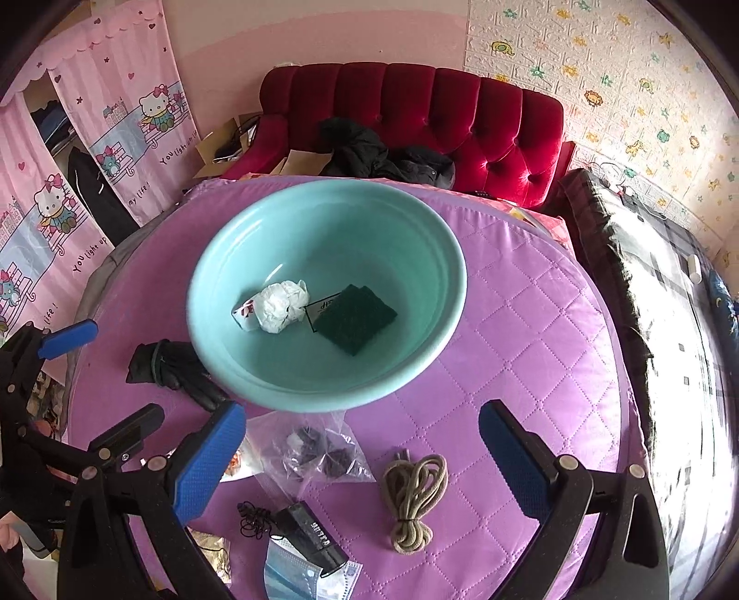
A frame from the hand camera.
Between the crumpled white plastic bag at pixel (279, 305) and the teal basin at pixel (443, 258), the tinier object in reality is the crumpled white plastic bag.
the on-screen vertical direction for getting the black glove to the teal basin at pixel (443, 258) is up
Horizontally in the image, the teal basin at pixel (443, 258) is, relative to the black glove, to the right.
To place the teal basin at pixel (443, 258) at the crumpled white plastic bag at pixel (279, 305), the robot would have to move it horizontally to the left in the image.
